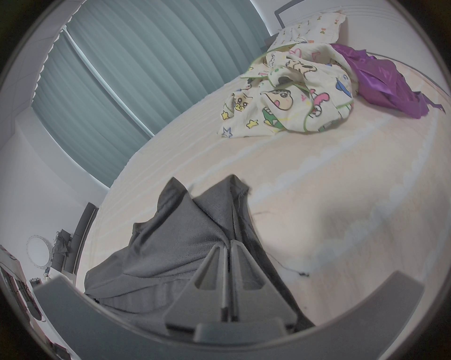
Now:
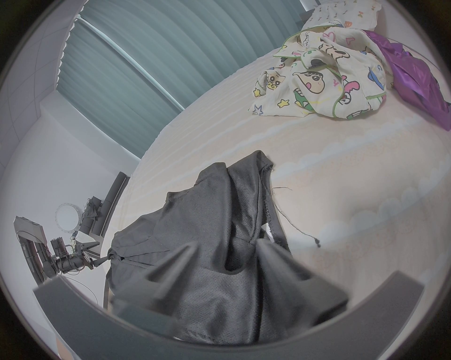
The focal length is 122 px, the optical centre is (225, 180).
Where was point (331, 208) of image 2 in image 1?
[320, 226]
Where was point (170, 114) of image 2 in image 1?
[140, 140]
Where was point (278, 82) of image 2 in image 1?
[246, 103]
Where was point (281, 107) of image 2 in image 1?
[250, 127]
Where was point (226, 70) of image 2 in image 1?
[195, 97]
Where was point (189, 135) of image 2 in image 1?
[158, 162]
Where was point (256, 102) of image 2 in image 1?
[225, 124]
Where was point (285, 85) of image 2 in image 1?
[252, 105]
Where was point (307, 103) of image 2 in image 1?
[277, 121]
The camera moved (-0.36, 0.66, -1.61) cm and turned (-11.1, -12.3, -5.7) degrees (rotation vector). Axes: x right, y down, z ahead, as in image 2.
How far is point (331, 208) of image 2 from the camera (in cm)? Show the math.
In image 1: (320, 226)
Lens distortion: too large to triangulate
Estimated depth ≈ 8.3 cm
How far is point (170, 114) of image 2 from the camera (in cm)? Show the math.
In image 1: (140, 140)
Lens distortion: too large to triangulate
Estimated depth ≈ 147.1 cm
